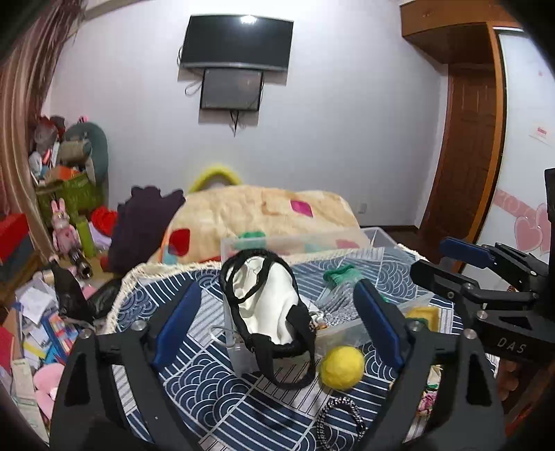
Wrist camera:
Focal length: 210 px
[INFO] distance camera to point 165,114 (m): 1.17
[INFO] distance camera to point 395,230 (m): 2.10
[INFO] distance camera to point 391,67 (m): 1.28
[INFO] distance camera to point 251,151 (m): 1.45
[INFO] distance camera to point 202,170 (m): 1.43
[INFO] distance camera to point 351,399 (m): 0.16
[INFO] camera range to point 316,301 (m): 0.28
